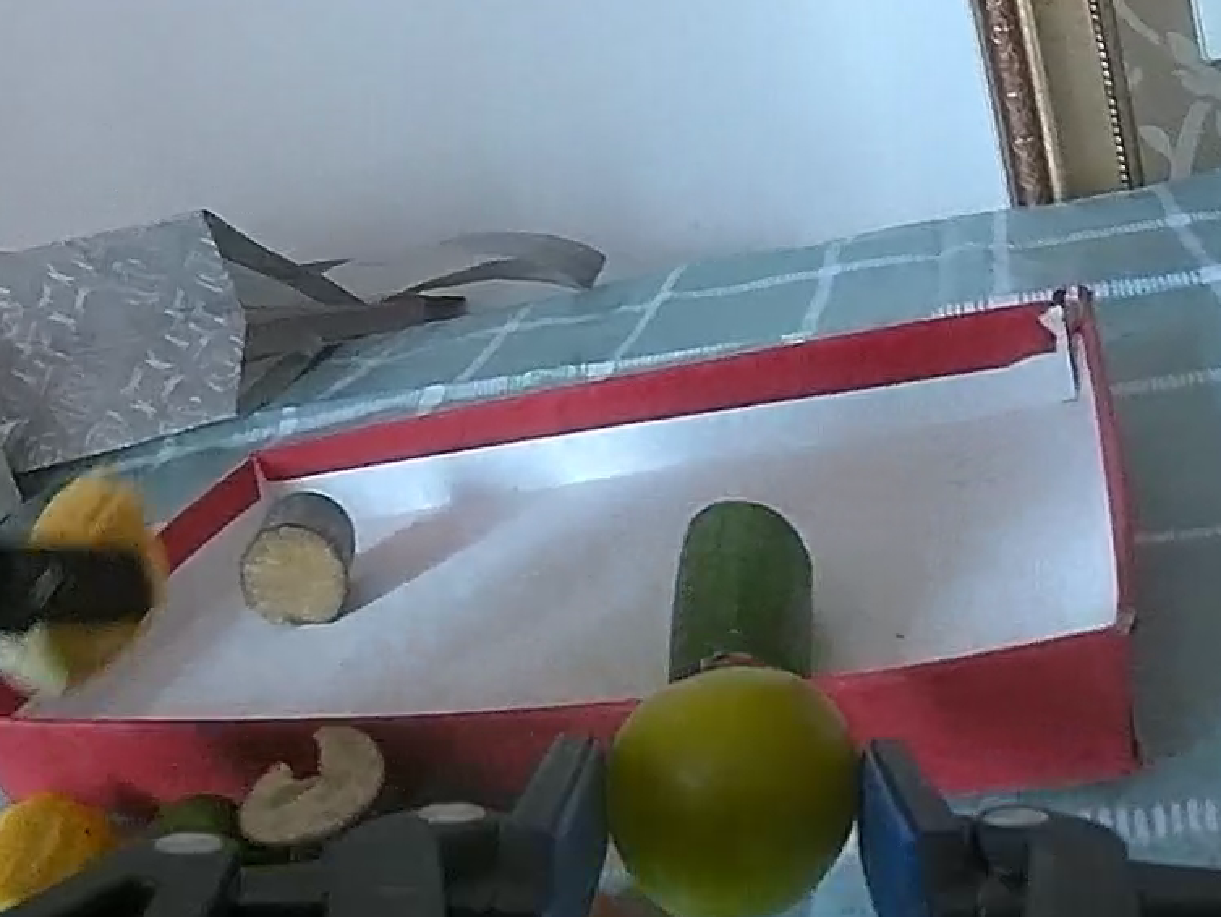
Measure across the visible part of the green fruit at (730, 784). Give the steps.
Real span ≈ 2.9 cm
Endpoints: (694, 675), (773, 912)
Span in the image = sqrt((773 - 694)^2 + (912 - 675)^2) = 250 px
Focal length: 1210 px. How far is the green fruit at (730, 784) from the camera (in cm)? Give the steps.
Distance = focal length * real span / span in the image = 1210 * 2.9 / 250 = 14.0 cm
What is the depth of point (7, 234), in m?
0.97
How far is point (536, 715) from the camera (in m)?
0.23
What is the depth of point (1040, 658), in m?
0.21
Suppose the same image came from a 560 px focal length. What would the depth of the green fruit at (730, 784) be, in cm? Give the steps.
Distance = focal length * real span / span in the image = 560 * 2.9 / 250 = 6.5 cm
